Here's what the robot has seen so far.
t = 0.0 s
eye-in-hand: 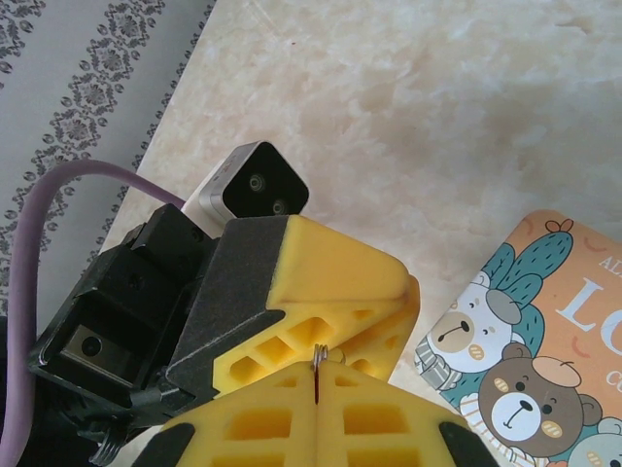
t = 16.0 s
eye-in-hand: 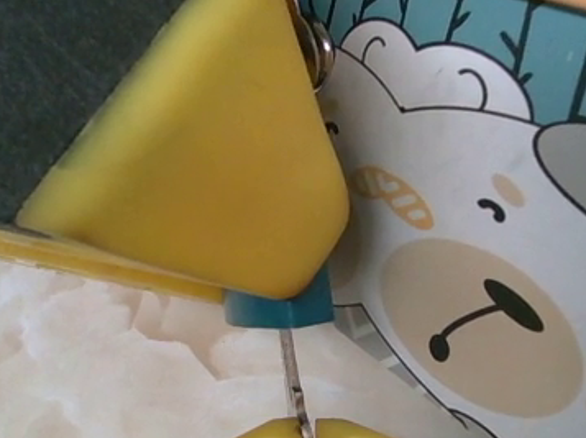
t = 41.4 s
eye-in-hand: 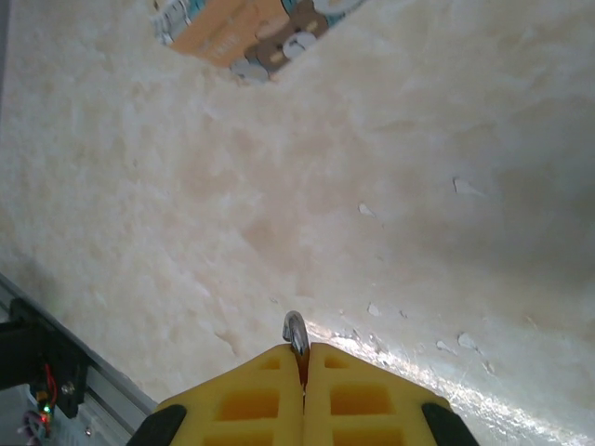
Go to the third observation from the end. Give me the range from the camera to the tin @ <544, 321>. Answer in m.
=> About 0.213 m.
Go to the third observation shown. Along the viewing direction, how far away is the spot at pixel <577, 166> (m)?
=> Its depth is about 0.148 m.
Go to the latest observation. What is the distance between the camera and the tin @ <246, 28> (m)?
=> Maybe 0.192 m.
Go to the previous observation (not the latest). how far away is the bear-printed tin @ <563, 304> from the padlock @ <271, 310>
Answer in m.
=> About 0.036 m, straight-line.
